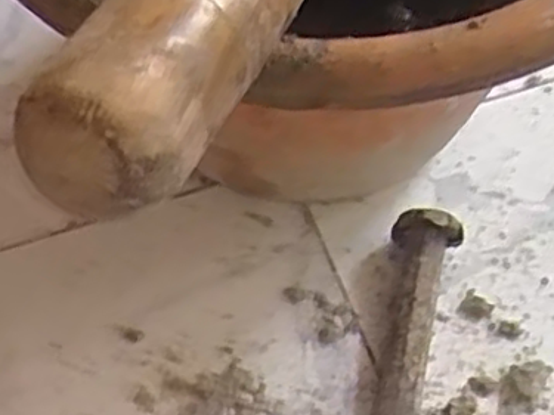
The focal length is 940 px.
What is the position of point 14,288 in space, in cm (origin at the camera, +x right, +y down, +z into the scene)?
(-10.6, 3.3, 37.3)

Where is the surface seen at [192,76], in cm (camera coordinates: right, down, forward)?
(-1.6, -2.5, 17.5)

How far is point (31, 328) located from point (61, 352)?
1.6 cm

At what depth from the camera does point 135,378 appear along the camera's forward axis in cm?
36.4

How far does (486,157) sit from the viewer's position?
0.416 meters

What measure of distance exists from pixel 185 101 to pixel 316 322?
21.8cm

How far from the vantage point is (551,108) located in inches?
16.99

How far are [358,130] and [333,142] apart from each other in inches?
0.49

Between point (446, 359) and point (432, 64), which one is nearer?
point (432, 64)

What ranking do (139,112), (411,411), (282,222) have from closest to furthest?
(139,112) < (411,411) < (282,222)

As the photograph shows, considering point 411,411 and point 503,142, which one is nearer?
point 411,411

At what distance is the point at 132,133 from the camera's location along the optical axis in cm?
16.3

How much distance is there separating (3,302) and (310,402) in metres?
0.129

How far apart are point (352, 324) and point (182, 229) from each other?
82mm

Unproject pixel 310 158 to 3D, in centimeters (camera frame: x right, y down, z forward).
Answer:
(1.2, -1.8, 34.0)

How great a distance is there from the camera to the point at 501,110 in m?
0.430

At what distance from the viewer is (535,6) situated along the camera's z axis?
9.38 inches

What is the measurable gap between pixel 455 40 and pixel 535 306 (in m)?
0.183

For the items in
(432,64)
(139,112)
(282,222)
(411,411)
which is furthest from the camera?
(282,222)

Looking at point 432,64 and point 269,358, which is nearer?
point 432,64

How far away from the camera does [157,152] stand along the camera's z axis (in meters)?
0.167

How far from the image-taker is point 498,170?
16.23 inches

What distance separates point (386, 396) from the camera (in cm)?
35.9
